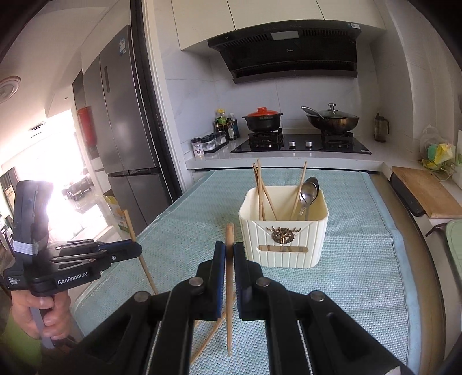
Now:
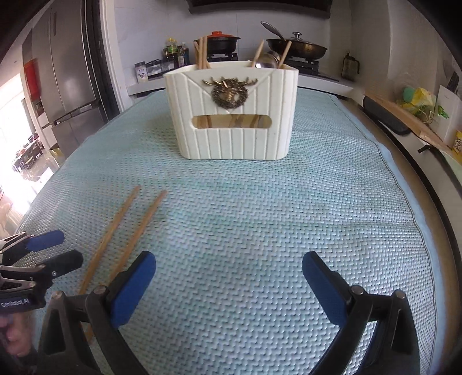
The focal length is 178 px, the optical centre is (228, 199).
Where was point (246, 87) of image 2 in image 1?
[293, 233]
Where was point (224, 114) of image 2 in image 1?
[278, 245]
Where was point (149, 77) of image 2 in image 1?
[204, 152]
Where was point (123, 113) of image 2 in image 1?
[186, 192]
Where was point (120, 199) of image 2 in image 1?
hidden
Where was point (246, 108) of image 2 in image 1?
[292, 243]
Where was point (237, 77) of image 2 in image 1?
[288, 227]
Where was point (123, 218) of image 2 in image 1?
hidden
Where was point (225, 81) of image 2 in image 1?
[281, 229]
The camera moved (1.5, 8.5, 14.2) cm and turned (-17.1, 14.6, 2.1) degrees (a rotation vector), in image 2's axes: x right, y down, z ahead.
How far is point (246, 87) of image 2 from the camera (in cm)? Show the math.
Same point in image 1: (293, 233)
Lens distortion: too large to triangulate
Depth by eye ≈ 16.2 cm
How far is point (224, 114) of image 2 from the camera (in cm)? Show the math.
Same point in image 1: (278, 245)
Lens distortion: too large to triangulate
Depth by eye ≈ 19.2 cm
